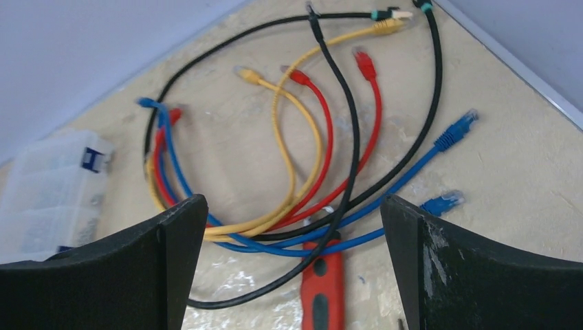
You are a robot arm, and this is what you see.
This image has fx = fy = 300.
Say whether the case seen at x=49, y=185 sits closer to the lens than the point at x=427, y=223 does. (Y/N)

N.

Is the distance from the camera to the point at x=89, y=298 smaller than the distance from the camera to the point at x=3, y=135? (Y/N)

Y.

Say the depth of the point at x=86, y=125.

451 mm.

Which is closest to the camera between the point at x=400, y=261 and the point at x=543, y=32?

The point at x=400, y=261.

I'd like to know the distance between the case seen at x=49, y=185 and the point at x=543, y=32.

553 mm.

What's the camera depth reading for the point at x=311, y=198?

285 mm.

